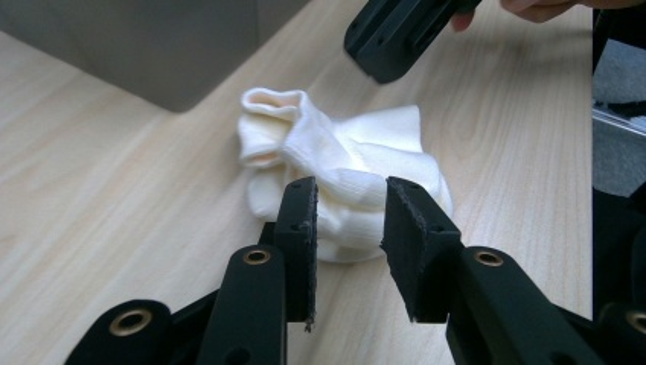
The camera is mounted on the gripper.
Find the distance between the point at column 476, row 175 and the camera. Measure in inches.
6.9

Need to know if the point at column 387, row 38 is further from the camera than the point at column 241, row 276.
yes

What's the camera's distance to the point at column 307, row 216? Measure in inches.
3.0

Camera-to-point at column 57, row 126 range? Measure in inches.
6.7

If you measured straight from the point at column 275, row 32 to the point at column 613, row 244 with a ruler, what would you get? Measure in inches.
11.5

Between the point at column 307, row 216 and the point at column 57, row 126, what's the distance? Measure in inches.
6.7

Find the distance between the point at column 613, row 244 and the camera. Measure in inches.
9.8

